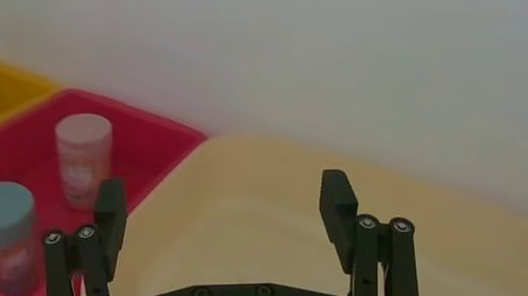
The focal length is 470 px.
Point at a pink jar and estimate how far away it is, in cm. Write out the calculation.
Position in the image: (85, 134)
Edge pixels: (83, 114), (83, 209)
Size in pixels = 209 - 114 = 95 px
Actual size ~ 8.9 cm
Depth = focal length * actual size / size in pixels = 470 * 8.9 / 95 = 44.0 cm
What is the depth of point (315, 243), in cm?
43.4
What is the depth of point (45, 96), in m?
0.499
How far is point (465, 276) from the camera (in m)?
0.377
